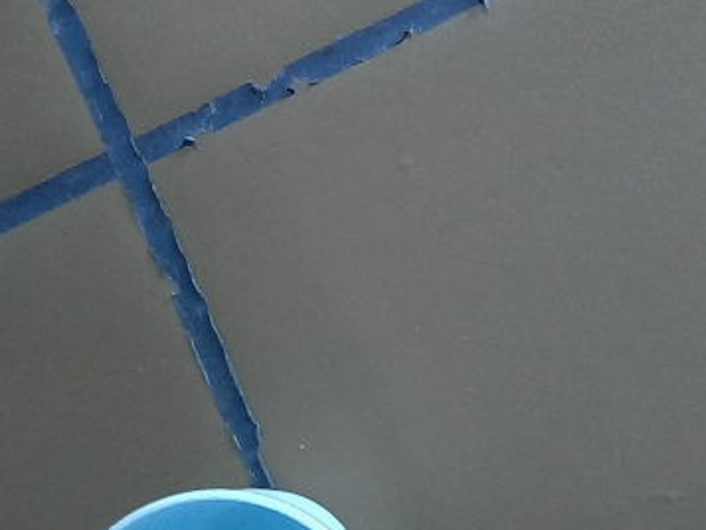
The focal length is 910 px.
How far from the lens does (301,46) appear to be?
294 mm

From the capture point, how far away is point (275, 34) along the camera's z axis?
0.967 ft

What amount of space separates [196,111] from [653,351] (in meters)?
0.159

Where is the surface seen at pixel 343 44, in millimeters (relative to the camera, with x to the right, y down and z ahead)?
(-3, -70, 293)

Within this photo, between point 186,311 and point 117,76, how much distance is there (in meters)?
0.080

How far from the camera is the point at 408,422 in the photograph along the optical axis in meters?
0.277

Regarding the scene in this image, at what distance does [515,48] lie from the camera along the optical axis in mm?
290

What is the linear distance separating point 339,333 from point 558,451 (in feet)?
0.244

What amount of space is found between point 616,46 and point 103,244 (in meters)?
0.172

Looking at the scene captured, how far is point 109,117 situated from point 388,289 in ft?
0.347

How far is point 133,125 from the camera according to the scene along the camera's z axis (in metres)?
0.293

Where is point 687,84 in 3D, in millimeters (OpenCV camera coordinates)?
(102, -55, 285)

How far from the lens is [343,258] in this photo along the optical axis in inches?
11.18

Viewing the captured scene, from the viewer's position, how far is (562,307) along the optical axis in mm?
279

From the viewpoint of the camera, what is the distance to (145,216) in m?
0.289

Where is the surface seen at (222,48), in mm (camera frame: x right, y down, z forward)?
(-42, -70, 295)

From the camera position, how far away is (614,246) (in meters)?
0.280

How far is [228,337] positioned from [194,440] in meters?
0.033
